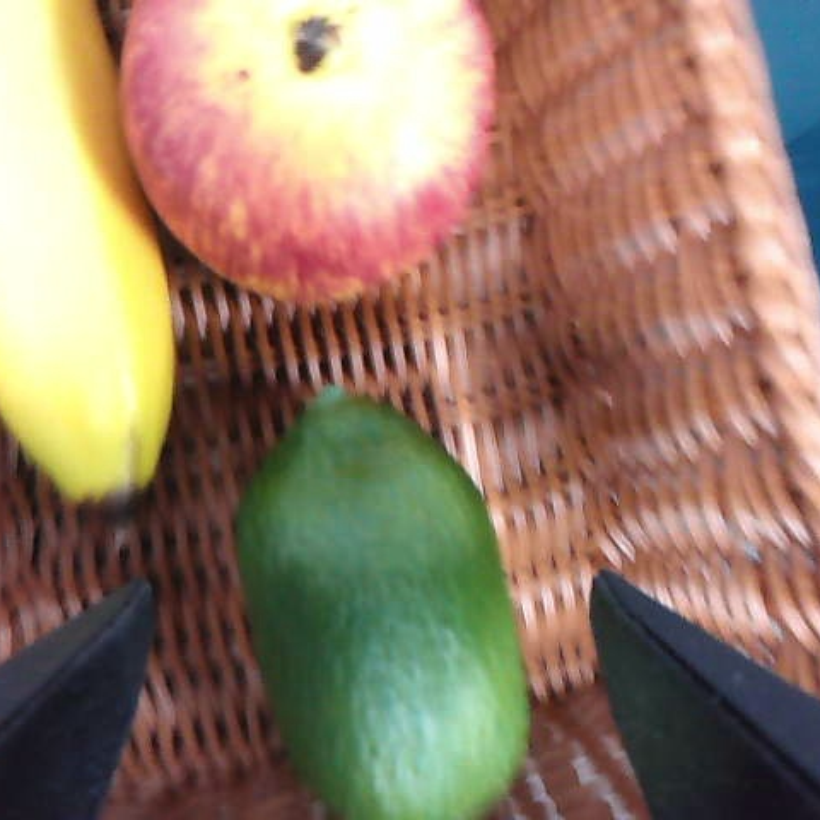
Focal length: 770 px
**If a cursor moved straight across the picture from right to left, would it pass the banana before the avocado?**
no

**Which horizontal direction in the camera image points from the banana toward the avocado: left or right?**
right

